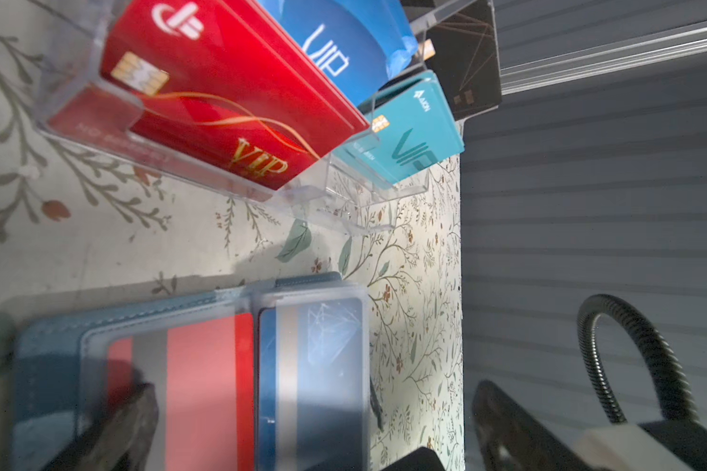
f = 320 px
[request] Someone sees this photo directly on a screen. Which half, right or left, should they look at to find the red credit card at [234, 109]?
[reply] left
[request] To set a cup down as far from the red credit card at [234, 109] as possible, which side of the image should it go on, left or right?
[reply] right
